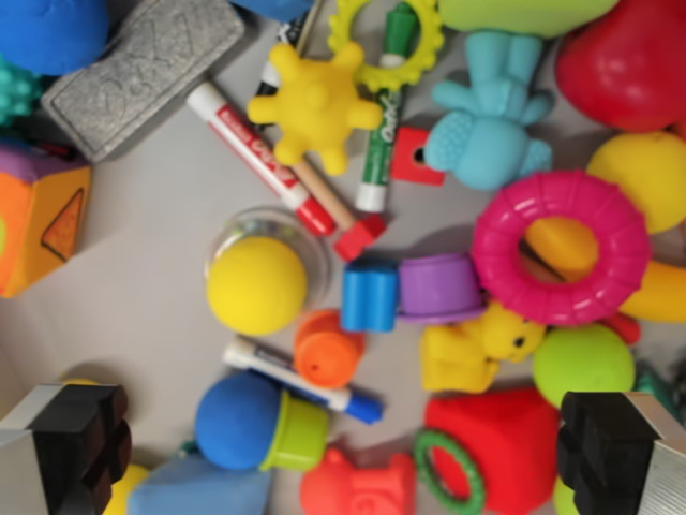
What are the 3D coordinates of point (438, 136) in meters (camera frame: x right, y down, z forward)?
(0.049, -0.069, 0.309)

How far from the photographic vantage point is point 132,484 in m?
0.401

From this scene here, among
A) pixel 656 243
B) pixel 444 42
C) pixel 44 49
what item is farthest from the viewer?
pixel 656 243

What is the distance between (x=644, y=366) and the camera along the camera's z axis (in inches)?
15.30

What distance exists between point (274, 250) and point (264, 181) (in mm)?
50

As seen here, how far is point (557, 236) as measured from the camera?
1.077 feet

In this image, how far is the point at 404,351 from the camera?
0.393 m

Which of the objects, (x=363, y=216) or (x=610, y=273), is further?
(x=363, y=216)

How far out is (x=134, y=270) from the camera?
0.387 meters

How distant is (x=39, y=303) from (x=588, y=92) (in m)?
0.388

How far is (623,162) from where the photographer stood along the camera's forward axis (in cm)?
30.6

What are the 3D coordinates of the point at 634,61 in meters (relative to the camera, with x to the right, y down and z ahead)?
(0.144, -0.101, 0.279)

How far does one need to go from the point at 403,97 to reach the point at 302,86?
76 mm

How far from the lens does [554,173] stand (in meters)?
0.301

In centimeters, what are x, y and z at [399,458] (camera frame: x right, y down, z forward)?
(3.4, 14.5, 39.7)

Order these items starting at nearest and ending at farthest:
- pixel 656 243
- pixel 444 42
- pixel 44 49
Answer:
pixel 44 49
pixel 444 42
pixel 656 243

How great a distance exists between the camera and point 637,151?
30.5 centimetres

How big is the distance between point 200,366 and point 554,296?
0.253 meters

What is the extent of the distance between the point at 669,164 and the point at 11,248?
14.49 inches

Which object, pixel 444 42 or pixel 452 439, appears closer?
pixel 444 42

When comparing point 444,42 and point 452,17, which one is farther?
point 444,42

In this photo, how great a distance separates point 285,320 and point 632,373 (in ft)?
0.724

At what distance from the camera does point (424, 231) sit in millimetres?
369
